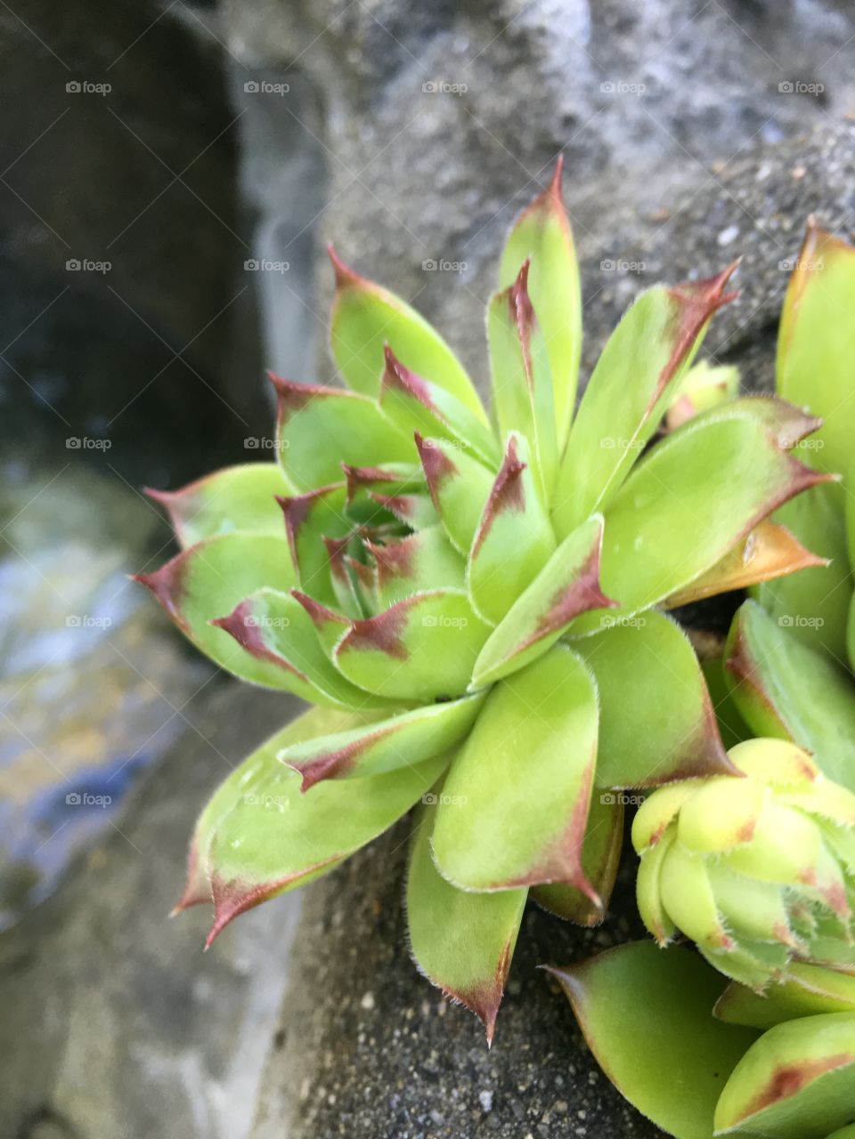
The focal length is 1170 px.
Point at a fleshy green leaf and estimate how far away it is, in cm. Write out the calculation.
Position in the image: (549, 289)
Edges: (558, 157), (563, 444)
Size in the image = sqrt((563 - 558)^2 + (444 - 157)^2) = 287 px
Physical size ≈ 2.9 cm
Depth = focal length * physical size / size in the image = 1170 * 2.9 / 287 = 11.8 cm
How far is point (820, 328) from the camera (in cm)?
10.6
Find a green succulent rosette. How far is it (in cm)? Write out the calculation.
Position in the image: (476, 599)
Edges: (215, 927), (647, 292)
Size in the image = sqrt((647 - 215)^2 + (927 - 292)^2) = 768 px
Physical size ≈ 6.8 cm
Depth = focal length * physical size / size in the image = 1170 * 6.8 / 768 = 10.4 cm
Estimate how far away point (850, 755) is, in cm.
9.8
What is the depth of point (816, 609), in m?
0.106
